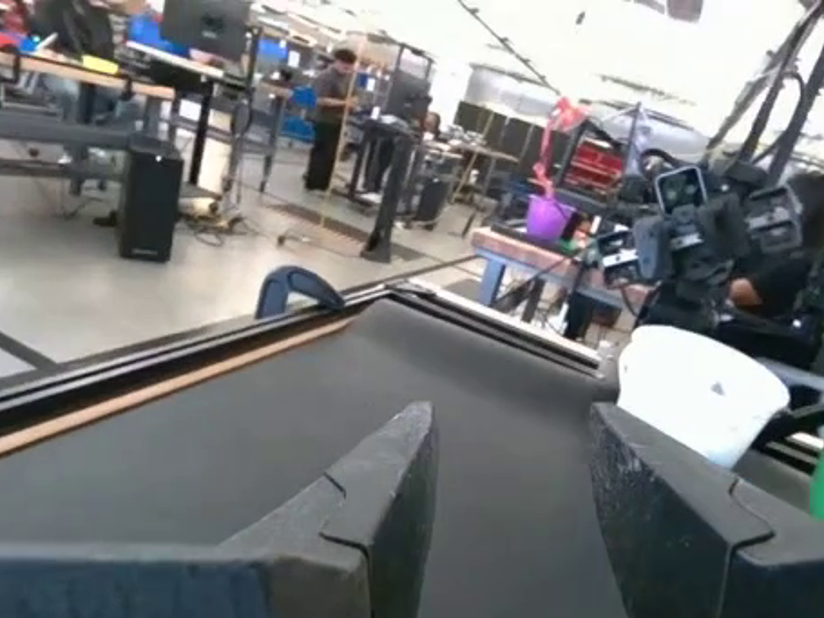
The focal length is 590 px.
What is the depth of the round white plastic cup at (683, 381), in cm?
51.9
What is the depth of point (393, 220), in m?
4.566
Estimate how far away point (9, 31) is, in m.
3.069
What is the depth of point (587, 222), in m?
2.159
